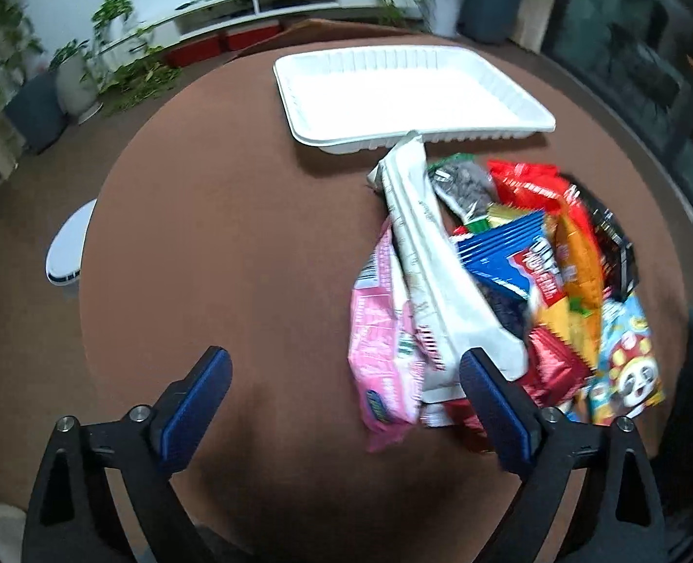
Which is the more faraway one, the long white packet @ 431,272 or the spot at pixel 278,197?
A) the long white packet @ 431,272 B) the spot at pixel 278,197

B)

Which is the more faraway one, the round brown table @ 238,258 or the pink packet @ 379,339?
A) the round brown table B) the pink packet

A)

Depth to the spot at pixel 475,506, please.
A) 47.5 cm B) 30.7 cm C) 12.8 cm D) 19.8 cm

C)

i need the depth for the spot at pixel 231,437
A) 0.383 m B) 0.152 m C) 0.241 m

B)

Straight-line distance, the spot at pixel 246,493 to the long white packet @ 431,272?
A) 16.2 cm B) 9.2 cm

A)

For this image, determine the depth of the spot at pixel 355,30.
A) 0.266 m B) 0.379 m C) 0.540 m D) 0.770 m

B)

